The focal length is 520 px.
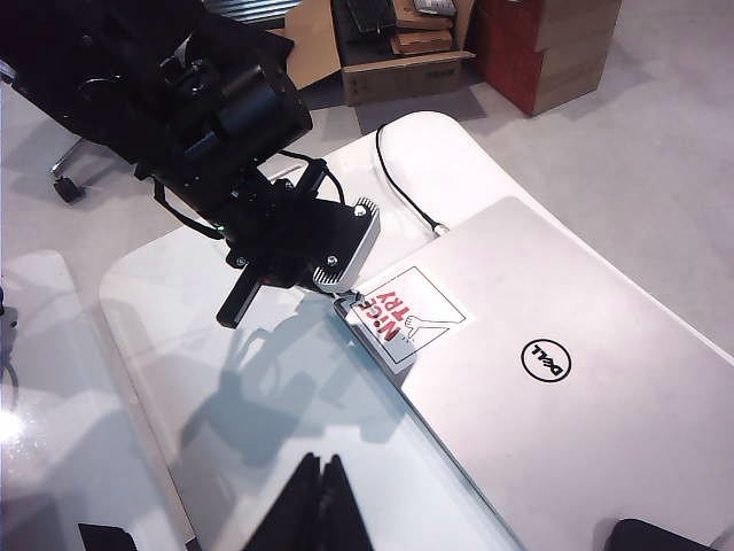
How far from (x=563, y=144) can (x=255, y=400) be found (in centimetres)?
146.5

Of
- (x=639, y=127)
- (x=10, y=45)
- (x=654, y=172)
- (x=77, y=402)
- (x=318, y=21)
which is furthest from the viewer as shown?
(x=318, y=21)

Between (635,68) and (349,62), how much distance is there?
1.01 meters

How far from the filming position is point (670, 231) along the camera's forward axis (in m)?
1.39

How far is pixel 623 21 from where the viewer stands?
2041mm

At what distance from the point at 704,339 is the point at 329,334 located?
1.063ft

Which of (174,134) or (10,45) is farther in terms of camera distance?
(174,134)

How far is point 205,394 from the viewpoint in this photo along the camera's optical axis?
0.47 metres

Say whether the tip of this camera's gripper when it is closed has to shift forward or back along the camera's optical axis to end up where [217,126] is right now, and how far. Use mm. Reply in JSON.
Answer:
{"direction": "forward", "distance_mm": 240}

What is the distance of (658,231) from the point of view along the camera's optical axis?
1.40 meters

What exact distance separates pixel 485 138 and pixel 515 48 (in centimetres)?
27.9

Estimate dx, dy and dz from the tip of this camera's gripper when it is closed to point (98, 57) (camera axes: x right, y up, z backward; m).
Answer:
(-0.146, 0.158, -0.198)

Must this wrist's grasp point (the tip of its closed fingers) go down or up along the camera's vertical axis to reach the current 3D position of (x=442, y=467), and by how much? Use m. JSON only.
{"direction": "down", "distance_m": 0.115}

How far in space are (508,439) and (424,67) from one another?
1.56 metres

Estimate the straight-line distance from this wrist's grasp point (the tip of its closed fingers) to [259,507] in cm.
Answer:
34.9

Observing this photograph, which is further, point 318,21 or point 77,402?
point 318,21

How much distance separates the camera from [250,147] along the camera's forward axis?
0.35 m

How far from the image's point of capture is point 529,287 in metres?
0.48

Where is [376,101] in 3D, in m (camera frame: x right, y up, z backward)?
(0.010, 0.596, -1.811)

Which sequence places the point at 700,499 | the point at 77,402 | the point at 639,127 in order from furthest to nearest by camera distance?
1. the point at 639,127
2. the point at 77,402
3. the point at 700,499

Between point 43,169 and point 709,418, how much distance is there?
1.92 m

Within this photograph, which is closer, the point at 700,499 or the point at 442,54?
the point at 700,499

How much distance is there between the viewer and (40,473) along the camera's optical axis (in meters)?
0.43

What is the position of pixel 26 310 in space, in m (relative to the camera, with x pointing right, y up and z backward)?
(-0.353, -0.037, -0.533)

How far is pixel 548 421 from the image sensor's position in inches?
16.05

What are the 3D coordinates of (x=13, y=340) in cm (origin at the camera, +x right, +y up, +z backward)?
(-35.3, -6.5, -51.2)

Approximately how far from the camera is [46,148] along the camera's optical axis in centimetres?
176.8
